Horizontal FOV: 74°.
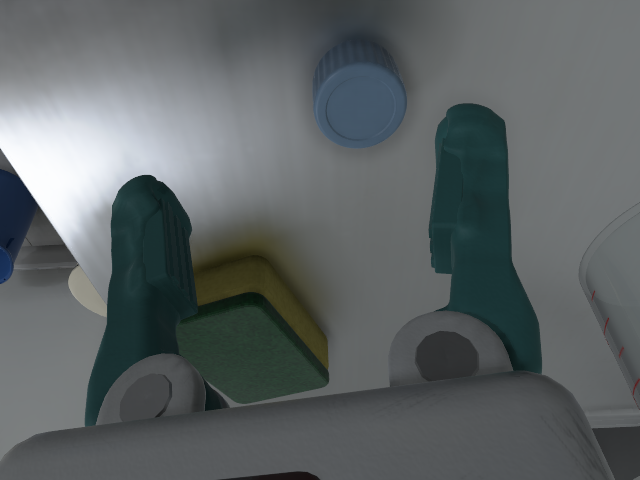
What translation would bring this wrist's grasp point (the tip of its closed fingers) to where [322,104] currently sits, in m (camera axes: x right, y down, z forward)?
(0.006, -0.025, 0.017)

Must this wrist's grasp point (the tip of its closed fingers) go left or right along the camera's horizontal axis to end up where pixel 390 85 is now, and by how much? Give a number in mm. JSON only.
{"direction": "right", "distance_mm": 27}

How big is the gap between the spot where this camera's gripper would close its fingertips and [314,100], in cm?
3.2

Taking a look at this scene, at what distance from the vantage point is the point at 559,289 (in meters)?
0.246

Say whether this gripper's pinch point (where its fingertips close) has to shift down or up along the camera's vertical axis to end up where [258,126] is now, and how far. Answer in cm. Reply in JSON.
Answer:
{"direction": "up", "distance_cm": 2.5}

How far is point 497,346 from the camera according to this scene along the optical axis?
0.210 feet

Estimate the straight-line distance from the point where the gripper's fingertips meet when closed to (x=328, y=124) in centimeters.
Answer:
3.1

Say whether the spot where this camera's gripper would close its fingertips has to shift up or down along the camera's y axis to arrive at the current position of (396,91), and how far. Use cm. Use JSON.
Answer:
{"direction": "up", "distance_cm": 2.8}

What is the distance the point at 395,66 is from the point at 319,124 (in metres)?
0.031

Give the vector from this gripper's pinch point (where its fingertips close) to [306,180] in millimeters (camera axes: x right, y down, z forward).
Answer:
(-1, -6, 64)

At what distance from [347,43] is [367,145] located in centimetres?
3.4

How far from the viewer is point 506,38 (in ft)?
0.474

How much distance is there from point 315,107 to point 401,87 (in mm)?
28

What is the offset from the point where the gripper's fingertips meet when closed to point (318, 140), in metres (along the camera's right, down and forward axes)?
(0.004, -0.020, 0.049)

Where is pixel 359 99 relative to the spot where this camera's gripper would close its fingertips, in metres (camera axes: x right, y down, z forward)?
(0.018, -0.026, 0.017)

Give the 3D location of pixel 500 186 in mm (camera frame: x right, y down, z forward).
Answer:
(38, -11, 90)

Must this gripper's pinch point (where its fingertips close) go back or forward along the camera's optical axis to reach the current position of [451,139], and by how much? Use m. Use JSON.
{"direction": "back", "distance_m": 0.022}

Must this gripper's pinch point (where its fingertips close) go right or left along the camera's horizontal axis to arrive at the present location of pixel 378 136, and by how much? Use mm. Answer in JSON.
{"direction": "right", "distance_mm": 25}

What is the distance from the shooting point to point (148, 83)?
0.152 meters

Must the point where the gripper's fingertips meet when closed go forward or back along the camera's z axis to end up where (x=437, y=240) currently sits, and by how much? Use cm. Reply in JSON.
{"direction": "back", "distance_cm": 3.4}
